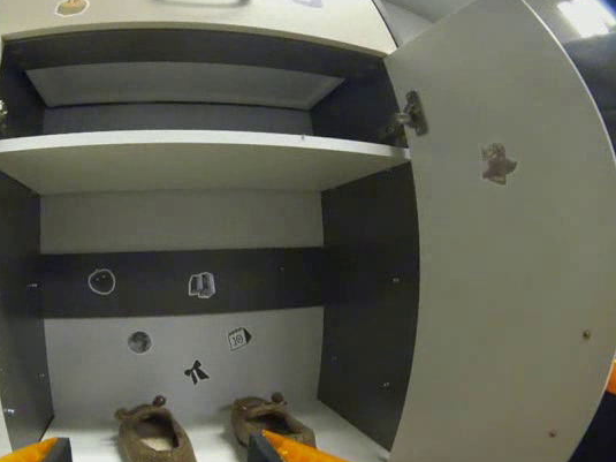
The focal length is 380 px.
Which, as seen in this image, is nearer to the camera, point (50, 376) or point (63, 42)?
point (63, 42)

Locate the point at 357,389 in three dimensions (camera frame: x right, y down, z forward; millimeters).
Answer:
(98, 273, 537)

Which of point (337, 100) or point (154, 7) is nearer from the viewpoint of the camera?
point (154, 7)

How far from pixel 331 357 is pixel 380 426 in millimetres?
187

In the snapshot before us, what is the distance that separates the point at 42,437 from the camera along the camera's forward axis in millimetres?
351

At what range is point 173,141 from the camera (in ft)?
1.137

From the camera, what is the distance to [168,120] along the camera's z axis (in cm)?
57.8

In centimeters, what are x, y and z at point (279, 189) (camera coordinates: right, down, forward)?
(-4.8, -8.1, 63.9)

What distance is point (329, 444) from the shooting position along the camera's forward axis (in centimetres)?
46.9

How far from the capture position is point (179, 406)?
54.2 centimetres

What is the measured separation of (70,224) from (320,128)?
478mm

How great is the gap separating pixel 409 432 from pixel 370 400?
0.117m

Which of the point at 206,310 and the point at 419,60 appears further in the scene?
the point at 206,310

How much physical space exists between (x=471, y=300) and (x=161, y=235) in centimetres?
46.5

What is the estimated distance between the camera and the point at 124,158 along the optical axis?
371mm

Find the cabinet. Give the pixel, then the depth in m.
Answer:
(183, 153), 0.391 m

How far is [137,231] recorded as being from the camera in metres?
0.542

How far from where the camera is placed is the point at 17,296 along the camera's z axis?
34.3 cm
